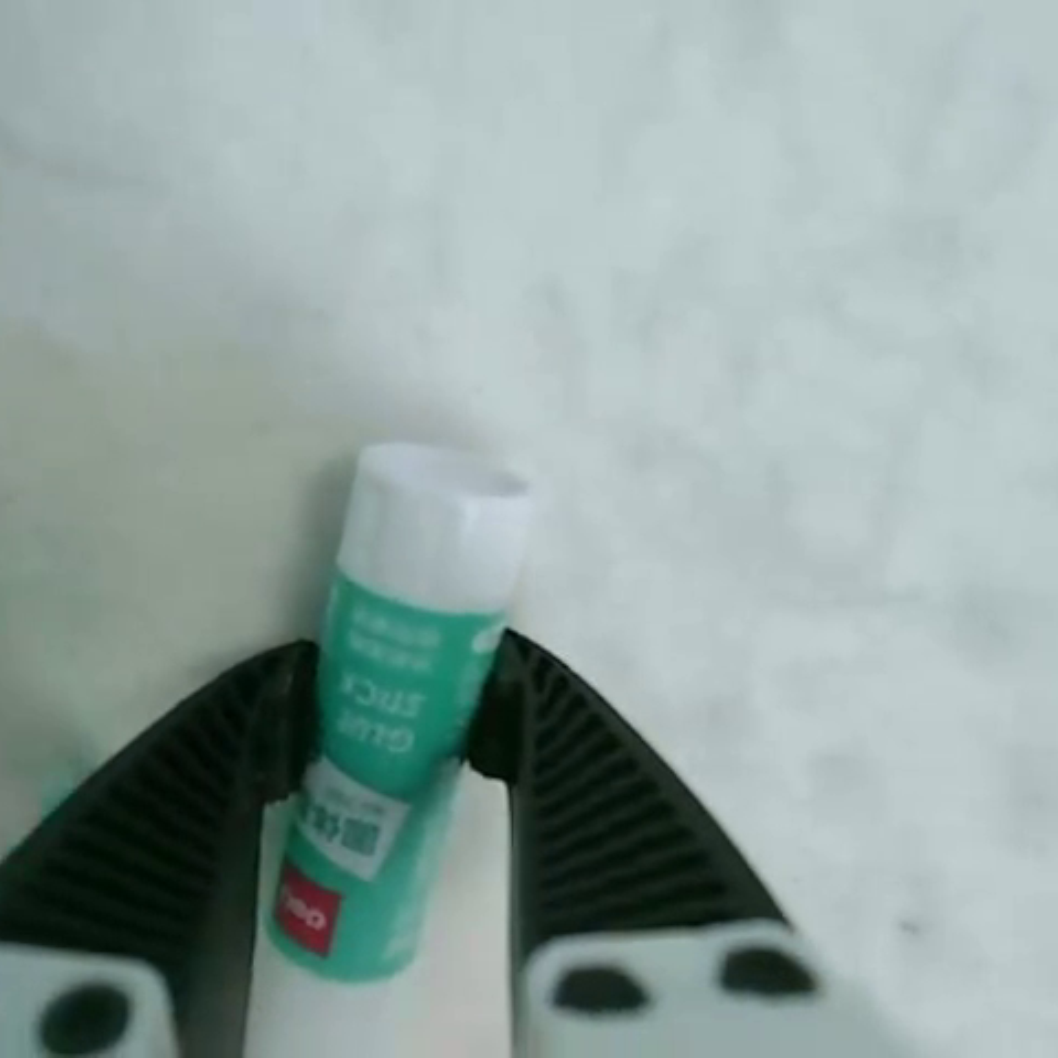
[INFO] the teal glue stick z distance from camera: 12cm
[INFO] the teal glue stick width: 2cm
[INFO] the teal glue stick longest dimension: 8cm
